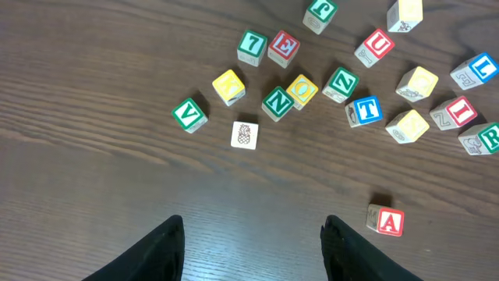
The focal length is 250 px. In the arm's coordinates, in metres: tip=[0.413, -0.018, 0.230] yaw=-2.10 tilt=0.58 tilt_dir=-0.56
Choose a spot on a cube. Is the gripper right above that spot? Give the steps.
Cube: pixel (477, 70)
Spot straight below the gripper: (246, 189)
Gap right in the picture ≈ 0.286 m
Gap up in the picture ≈ 0.150 m
Picture right, in the arm's axes = (cos(yaw), sin(yaw)) = (cos(-2.10), sin(-2.10)) = (-0.505, -0.863)
Picture up, in the arm's axes = (-sin(yaw), cos(yaw)) = (0.863, -0.505)
Move = gap right · picture right + gap up · picture up = 0.286 · (-0.505, -0.863) + 0.150 · (0.863, -0.505) = (-0.015, -0.323) m
Goal = tip + move = (0.413, -0.018) + (-0.015, -0.323) = (0.398, -0.341) m
Distance to move = √((-0.015)² + (-0.323)²) = 0.323 m
Lined up (within 0.02 m)? 0.323 ≥ 0.02, so no
